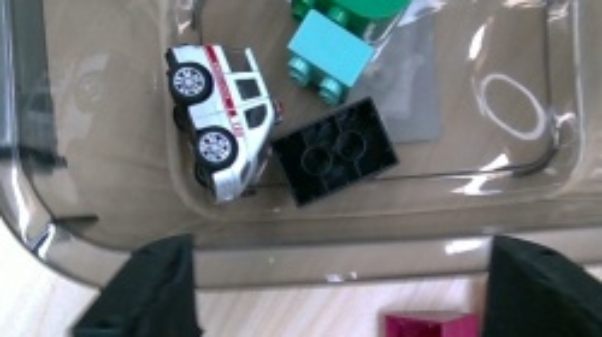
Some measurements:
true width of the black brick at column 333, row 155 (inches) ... 1.2
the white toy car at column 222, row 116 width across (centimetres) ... 3.8
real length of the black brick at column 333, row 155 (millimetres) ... 47
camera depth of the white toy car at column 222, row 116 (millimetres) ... 207
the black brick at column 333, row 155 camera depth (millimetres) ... 227
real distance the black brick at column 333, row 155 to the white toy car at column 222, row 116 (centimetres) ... 5.1
